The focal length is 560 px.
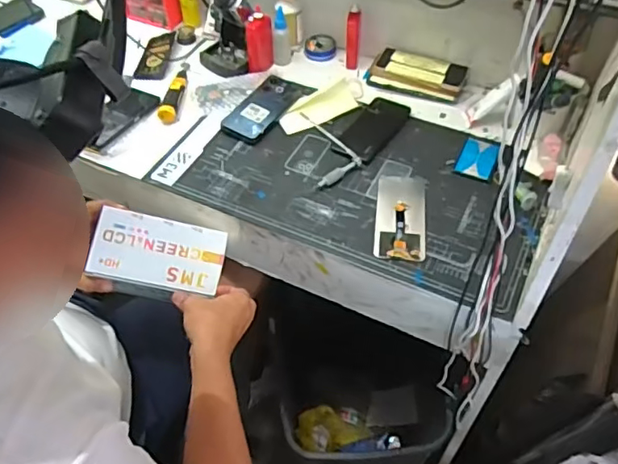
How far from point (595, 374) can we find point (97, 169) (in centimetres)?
83.1

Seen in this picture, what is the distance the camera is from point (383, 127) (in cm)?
93.9

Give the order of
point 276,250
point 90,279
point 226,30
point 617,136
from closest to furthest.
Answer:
1. point 617,136
2. point 90,279
3. point 276,250
4. point 226,30

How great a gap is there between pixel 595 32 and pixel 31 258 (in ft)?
2.76

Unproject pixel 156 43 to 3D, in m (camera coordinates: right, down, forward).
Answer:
(-0.303, -0.374, 1.107)

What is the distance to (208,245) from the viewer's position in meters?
0.79

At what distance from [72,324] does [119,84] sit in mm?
456

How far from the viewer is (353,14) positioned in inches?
39.44

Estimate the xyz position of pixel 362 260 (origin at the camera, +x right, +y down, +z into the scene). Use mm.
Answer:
(75, 40, 788)

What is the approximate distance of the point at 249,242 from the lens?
2.881 feet

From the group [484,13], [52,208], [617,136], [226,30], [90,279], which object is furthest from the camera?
[226,30]

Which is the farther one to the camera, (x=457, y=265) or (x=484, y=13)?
(x=484, y=13)

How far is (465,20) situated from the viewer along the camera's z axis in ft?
3.20

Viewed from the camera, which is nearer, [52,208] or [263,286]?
[52,208]

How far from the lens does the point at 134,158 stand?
0.92m

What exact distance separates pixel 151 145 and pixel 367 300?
0.45 m

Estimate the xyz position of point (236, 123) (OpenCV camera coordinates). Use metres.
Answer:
(-0.123, -0.184, 0.950)

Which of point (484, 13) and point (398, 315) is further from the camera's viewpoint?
point (484, 13)

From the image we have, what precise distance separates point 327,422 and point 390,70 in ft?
2.59

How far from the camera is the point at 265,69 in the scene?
105.8cm

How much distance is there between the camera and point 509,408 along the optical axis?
1047 millimetres

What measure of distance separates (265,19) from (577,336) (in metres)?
0.76

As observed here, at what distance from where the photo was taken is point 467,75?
1001 millimetres
